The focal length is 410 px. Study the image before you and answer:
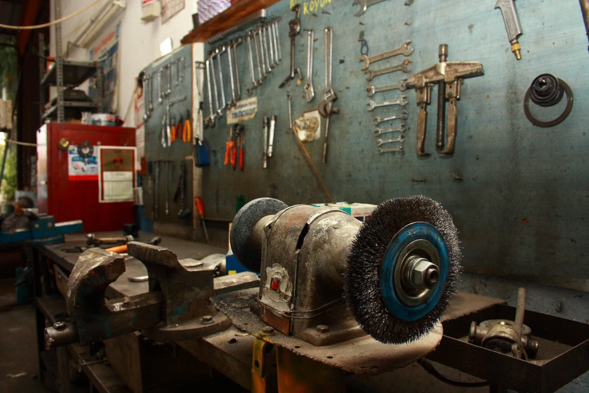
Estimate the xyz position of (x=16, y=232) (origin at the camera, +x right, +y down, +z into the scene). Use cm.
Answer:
(-156, 20, 228)

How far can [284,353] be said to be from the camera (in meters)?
0.64

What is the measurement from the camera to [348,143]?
1675 millimetres

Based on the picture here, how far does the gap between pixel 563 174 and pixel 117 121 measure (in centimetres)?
350

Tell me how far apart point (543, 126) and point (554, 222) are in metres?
0.27

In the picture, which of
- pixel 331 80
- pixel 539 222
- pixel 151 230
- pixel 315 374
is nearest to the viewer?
pixel 315 374

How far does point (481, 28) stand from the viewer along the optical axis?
4.14ft

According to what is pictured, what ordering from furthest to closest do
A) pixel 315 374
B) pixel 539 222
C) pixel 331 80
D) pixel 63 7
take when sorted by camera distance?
pixel 63 7
pixel 331 80
pixel 539 222
pixel 315 374

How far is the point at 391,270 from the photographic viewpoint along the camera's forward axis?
54 cm

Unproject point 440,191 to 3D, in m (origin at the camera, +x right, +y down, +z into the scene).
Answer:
(0.50, -0.02, 1.39)

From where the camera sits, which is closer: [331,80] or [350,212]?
[350,212]

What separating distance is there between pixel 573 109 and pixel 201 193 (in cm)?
203

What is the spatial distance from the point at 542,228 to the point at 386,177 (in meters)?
0.55

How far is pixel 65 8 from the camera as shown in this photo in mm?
5391

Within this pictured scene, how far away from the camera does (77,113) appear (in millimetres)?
4449

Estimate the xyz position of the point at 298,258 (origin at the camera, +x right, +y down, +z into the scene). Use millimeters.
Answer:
(6, 102, 664)

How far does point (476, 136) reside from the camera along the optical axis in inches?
50.8

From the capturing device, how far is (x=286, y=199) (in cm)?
200

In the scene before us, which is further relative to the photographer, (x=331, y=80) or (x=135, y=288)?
(x=331, y=80)

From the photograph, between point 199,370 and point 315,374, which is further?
point 199,370

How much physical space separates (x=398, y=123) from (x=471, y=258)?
1.76 feet

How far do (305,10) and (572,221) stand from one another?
1.36 meters

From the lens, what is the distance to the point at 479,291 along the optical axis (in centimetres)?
133
